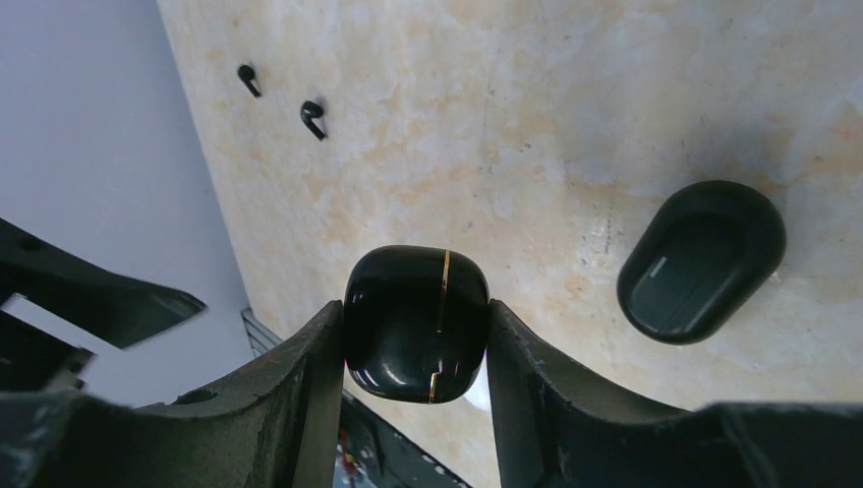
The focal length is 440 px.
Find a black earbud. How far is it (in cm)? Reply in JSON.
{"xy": [309, 111], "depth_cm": 33.3}
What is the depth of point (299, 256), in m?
0.475
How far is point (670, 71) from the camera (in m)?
0.154
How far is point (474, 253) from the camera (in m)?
0.263
